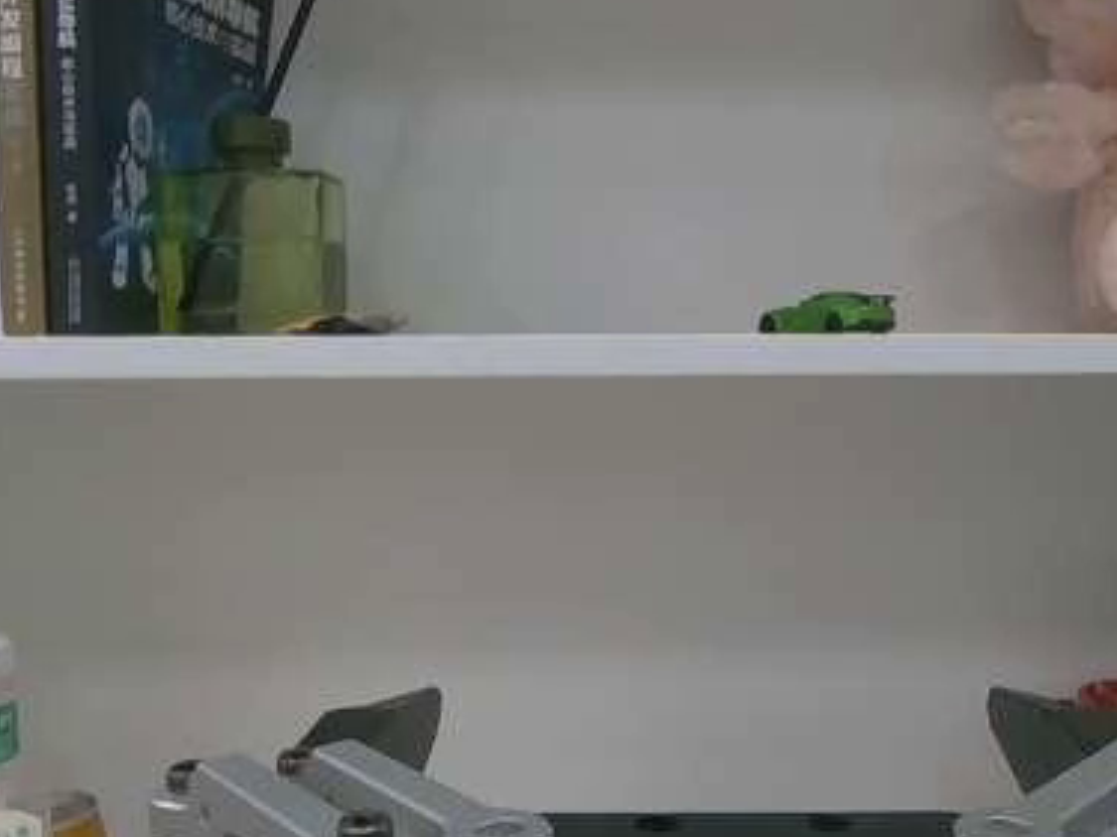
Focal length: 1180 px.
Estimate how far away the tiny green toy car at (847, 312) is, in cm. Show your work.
Actual size ~ 7.6 cm
Edge pixels: (764, 312), (895, 312)
Size in pixels = 895 - 764 = 131 px
Depth = focal length * actual size / size in pixels = 1180 * 7.6 / 131 = 68.5 cm
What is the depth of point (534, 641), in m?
0.776
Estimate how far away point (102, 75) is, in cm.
56.0
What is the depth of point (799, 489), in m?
0.781
